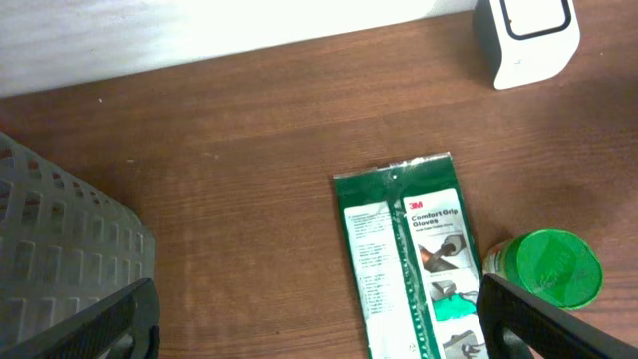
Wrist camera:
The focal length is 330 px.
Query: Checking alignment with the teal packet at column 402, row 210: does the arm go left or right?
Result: Going by the photo, right.
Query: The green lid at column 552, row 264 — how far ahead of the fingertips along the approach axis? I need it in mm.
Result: Approx. 142 mm.
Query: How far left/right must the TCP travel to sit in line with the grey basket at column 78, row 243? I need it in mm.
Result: Estimate: 195 mm to the left.
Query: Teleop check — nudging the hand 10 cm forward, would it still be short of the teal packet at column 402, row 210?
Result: Yes
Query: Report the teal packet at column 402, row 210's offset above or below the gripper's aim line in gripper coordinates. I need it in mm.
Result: It's 123 mm down in the gripper's frame.
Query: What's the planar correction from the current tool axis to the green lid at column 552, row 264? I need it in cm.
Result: Move the gripper 19.8 cm to the right and 11.2 cm down.
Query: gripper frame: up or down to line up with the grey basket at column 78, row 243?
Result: Shift down.
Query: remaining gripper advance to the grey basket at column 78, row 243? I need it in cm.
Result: Looks like 13.9 cm.
